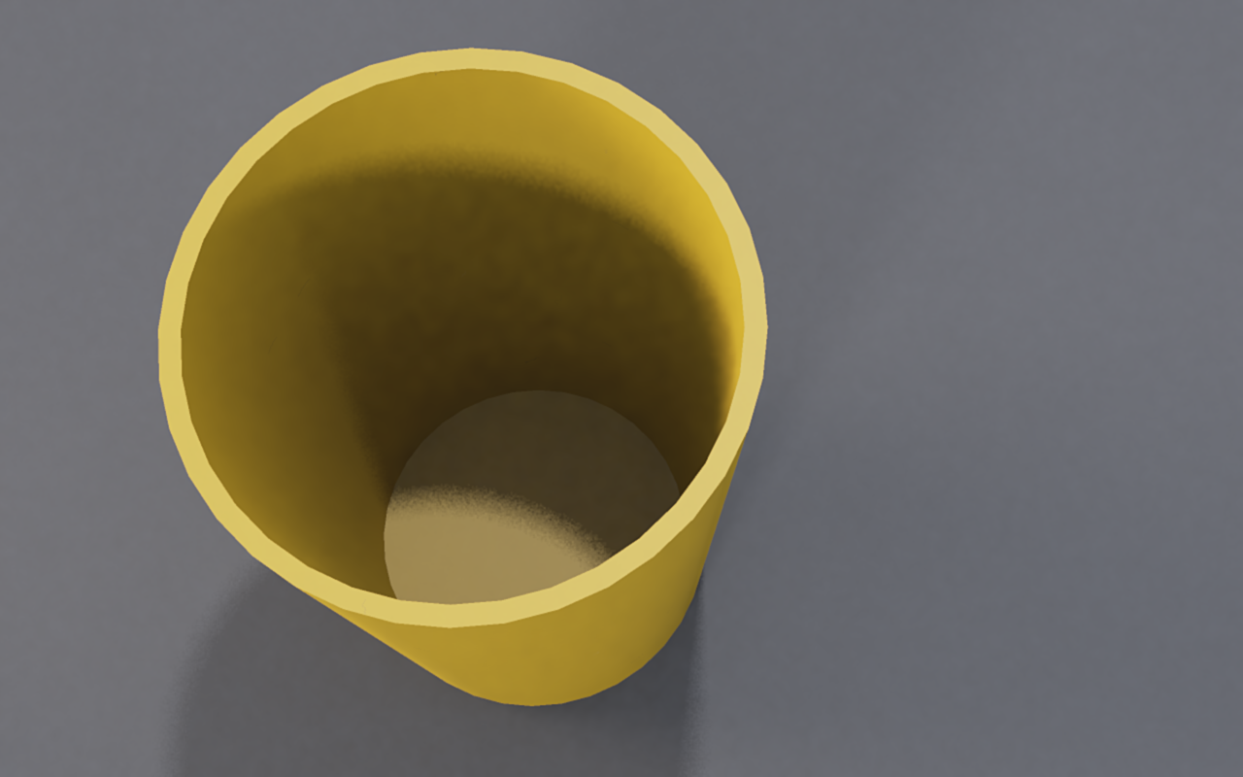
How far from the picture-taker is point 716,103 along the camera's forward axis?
1.636 ft

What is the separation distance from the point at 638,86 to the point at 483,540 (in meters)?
0.088

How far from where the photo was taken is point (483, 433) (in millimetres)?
478

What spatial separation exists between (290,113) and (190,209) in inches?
4.69

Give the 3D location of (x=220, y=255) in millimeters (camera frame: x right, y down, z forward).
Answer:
(-55, -18, 386)

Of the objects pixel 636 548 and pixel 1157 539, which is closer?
pixel 636 548

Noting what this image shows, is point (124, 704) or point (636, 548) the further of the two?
point (124, 704)

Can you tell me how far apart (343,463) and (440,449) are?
3.2cm

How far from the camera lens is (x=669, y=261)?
0.409 m

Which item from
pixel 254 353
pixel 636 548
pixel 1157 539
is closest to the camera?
pixel 636 548

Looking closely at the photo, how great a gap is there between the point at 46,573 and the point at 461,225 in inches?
4.23

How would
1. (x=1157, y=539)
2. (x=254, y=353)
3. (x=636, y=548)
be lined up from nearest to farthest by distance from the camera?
(x=636, y=548)
(x=254, y=353)
(x=1157, y=539)

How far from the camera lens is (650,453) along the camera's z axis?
47.5cm

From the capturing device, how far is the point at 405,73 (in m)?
0.385

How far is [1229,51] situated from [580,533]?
143mm

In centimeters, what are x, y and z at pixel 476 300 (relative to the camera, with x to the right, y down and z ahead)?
(-2.3, -1.4, 44.7)

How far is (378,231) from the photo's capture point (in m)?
0.418

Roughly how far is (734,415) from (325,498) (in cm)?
9.5

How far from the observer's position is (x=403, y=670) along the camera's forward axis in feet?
1.544

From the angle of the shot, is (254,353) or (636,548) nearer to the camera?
(636,548)

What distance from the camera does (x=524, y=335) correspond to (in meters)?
0.460

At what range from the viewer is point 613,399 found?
1.555 feet

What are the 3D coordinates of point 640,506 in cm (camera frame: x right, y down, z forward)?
(0.3, 2.0, 47.3)
